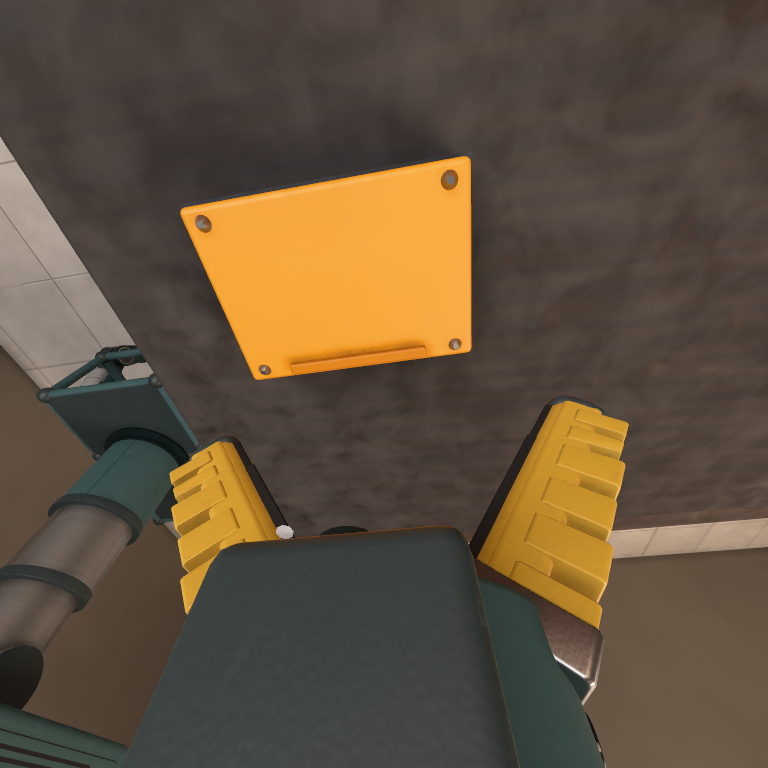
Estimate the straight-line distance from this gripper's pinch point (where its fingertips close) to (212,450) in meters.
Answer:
0.066

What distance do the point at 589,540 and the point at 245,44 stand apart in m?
0.306

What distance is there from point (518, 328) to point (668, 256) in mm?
128

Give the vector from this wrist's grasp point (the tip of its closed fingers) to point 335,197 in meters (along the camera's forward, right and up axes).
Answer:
(0.061, -0.031, 0.134)

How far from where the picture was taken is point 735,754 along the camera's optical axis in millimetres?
1345

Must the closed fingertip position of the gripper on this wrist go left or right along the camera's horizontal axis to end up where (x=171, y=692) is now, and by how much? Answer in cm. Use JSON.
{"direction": "left", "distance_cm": 2.1}

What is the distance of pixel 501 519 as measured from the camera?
79 millimetres

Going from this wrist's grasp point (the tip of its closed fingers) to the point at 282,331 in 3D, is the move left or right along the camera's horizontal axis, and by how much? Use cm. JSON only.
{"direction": "left", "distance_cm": 7.7}

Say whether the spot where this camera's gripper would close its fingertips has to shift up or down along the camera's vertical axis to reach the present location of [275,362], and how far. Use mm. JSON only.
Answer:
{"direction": "up", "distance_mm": 41}

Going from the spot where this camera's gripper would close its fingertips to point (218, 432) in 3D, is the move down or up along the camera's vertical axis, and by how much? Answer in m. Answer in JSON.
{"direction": "down", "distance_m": 0.033}

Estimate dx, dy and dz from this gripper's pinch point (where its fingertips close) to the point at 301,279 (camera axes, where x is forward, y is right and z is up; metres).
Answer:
(0.088, -0.058, 0.094)

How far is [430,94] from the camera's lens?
0.698 feet

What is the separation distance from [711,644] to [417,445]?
94.05 inches

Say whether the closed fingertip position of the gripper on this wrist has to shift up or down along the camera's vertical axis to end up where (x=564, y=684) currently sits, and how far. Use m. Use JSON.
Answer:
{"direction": "down", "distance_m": 0.024}

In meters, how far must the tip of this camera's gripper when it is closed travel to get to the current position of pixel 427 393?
0.225

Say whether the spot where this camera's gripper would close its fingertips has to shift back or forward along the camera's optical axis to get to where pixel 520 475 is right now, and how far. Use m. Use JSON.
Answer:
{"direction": "back", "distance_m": 0.039}

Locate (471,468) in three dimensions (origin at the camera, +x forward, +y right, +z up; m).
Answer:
(0.415, 0.113, -0.109)

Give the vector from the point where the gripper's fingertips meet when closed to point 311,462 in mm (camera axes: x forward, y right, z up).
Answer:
(281, -95, -75)

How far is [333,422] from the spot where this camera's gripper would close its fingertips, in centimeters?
25.2

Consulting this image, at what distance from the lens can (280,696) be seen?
0.027 m
